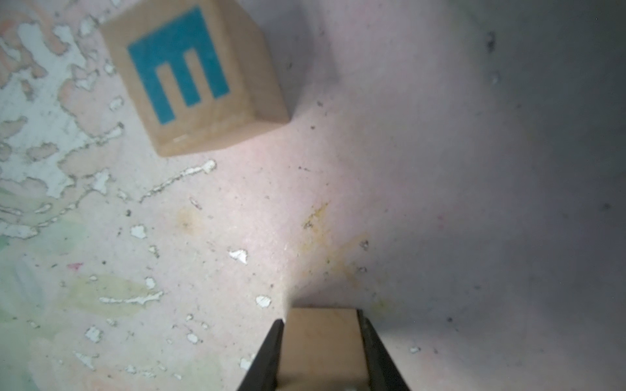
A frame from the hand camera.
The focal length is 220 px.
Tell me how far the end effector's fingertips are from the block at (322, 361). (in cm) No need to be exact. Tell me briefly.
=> Close to 2 cm.
